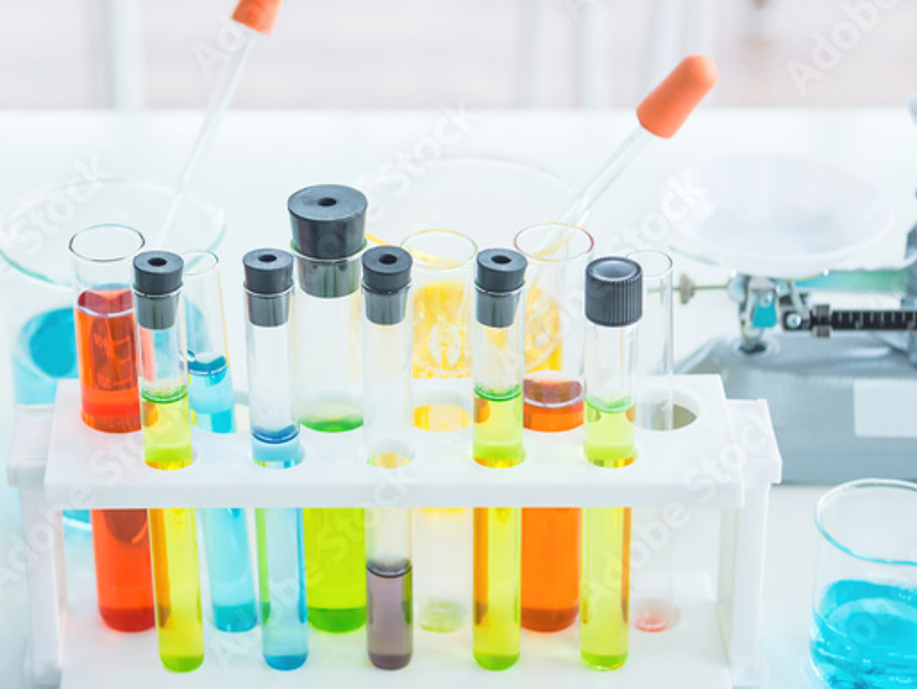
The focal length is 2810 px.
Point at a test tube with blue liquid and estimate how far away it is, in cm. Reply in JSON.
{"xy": [274, 453], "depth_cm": 99.2}
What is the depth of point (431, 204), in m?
1.166
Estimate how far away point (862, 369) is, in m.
1.114
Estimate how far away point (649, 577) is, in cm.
104.0
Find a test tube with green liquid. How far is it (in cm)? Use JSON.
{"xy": [329, 387], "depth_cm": 101.0}
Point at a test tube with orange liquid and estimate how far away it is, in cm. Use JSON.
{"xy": [111, 414], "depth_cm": 101.5}
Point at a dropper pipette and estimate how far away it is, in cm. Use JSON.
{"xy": [226, 86], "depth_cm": 107.5}
